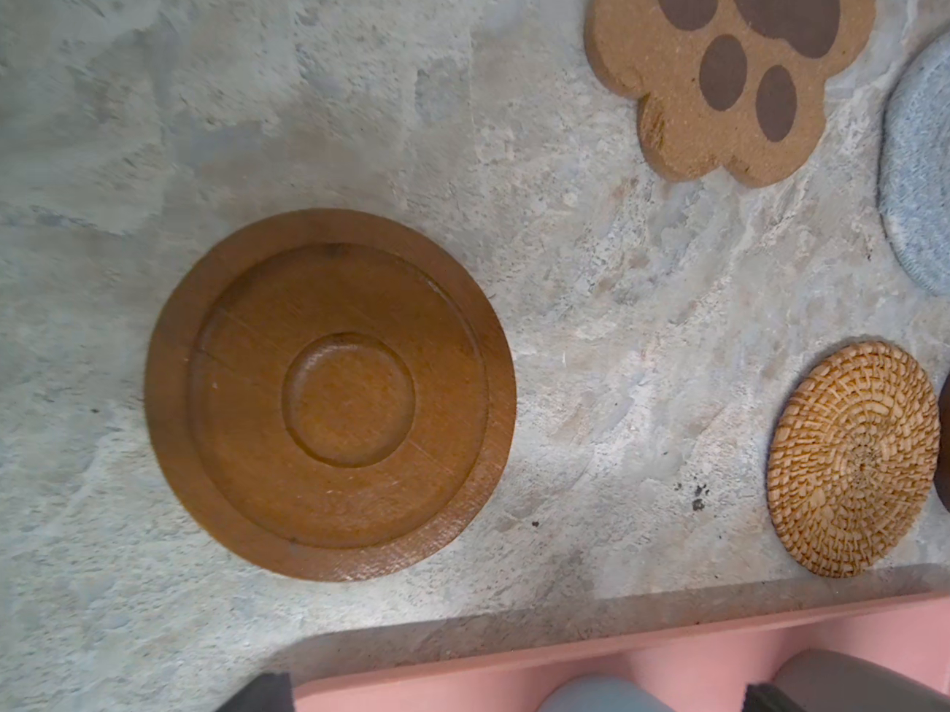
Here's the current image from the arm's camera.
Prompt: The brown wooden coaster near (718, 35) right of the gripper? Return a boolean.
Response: true

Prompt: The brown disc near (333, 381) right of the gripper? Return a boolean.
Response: false

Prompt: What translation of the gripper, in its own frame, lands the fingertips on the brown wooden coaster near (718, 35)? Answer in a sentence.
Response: Using the gripper's own axes, the move from the fingertips to the brown wooden coaster near (718, 35) is 7.2 cm to the right, 12.2 cm up and 15.6 cm forward.

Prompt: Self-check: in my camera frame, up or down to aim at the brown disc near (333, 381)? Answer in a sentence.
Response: For the fingers to point right at the brown disc near (333, 381), the wrist-cam view says move up.

